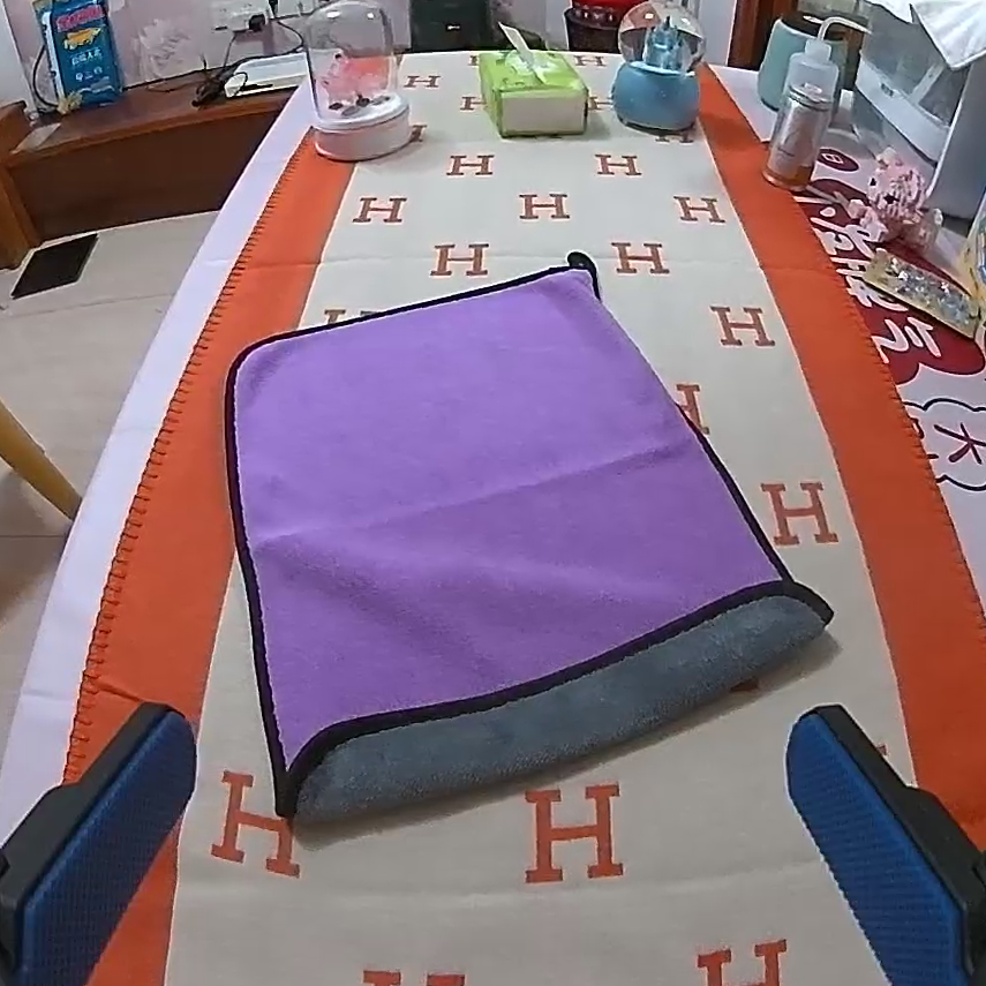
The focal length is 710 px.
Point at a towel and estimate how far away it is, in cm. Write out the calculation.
Pixel: (488, 503)
Opposite edges: (246, 602), (726, 469)
Span in pixels = √((726 - 246)² + (602 - 469)²) = 498 px
Actual span ≈ 29.4 cm
Distance = focal length × actual span / span in pixels = 710 × 29.4 / 498 = 41.9 cm
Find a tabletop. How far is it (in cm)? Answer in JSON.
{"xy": [118, 467], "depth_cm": 43.8}
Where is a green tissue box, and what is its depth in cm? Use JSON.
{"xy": [532, 92], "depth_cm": 65.3}
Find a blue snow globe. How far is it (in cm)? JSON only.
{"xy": [660, 70], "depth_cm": 65.5}
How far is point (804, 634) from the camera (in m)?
0.340
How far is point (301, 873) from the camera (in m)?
0.295
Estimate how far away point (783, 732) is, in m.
0.329
